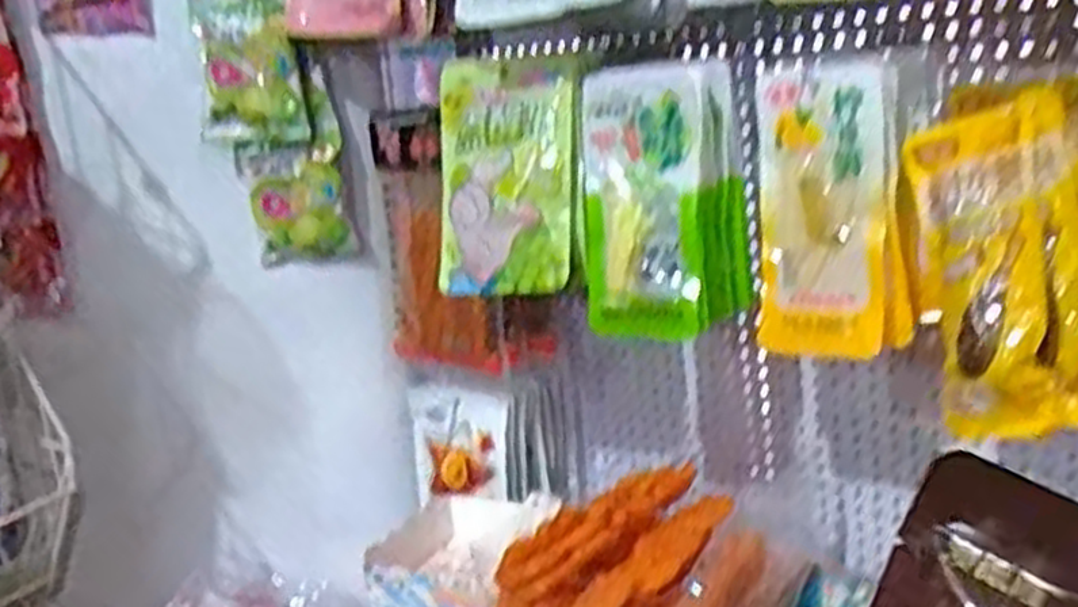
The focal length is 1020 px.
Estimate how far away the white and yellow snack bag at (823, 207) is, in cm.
64.8
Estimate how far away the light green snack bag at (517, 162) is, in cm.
74.2
